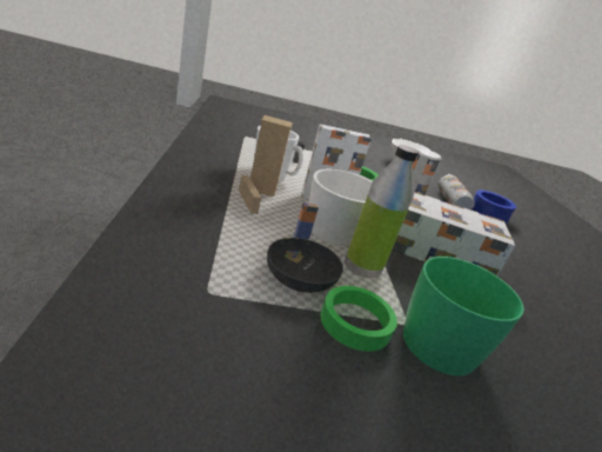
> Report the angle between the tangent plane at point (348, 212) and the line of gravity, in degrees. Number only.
6
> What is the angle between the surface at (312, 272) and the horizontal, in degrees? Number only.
0
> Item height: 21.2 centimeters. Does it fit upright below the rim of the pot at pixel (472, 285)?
No.
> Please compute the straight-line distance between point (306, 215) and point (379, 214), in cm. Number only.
11.0
